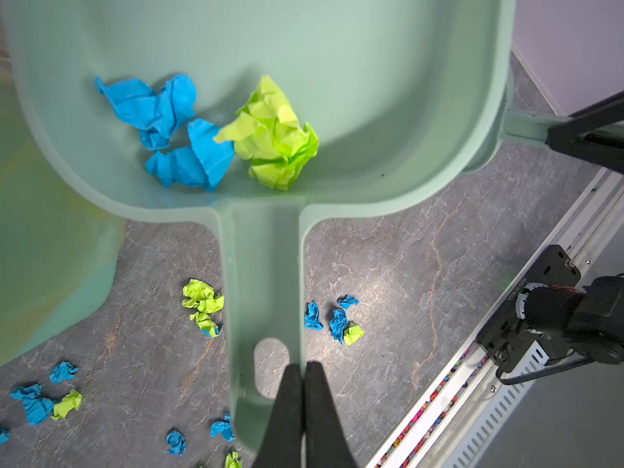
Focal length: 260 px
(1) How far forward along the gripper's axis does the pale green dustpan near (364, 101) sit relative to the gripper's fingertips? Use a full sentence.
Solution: The approach-axis offset between the TCP and the pale green dustpan near (364, 101) is 0.063 m.
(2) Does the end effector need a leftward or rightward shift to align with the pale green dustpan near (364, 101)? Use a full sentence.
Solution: Relative to my fingers, the pale green dustpan near (364, 101) is on my right.
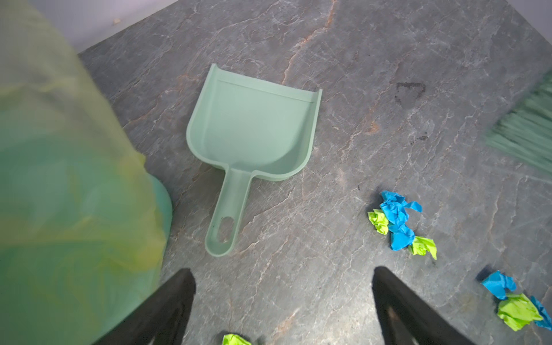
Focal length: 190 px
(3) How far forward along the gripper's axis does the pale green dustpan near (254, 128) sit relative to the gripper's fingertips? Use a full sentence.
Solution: The approach-axis offset between the TCP and the pale green dustpan near (254, 128) is 0.181 m.
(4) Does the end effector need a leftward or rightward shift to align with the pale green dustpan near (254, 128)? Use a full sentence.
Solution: Relative to my fingers, the pale green dustpan near (254, 128) is on my left.
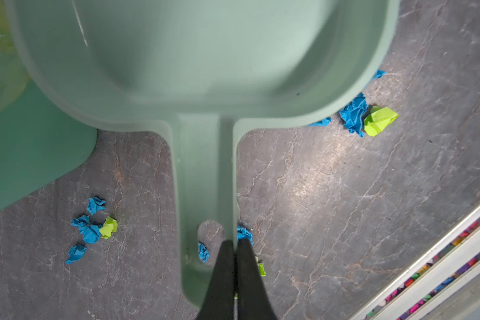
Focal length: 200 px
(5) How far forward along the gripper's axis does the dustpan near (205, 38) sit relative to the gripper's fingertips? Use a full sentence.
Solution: The approach-axis offset between the TCP and the dustpan near (205, 38) is 0.051 m.
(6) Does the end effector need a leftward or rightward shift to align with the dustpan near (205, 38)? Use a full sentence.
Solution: Relative to my fingers, the dustpan near (205, 38) is on my left.
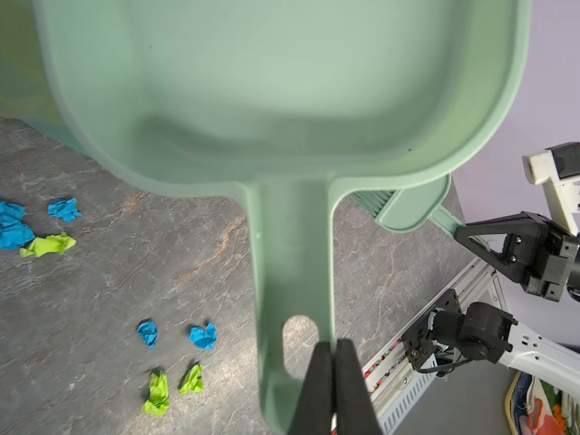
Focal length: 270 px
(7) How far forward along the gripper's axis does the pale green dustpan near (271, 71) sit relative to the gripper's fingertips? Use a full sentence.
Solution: The approach-axis offset between the TCP and the pale green dustpan near (271, 71) is 0.048 m.
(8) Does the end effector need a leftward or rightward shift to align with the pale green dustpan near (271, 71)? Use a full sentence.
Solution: Relative to my fingers, the pale green dustpan near (271, 71) is on my left.
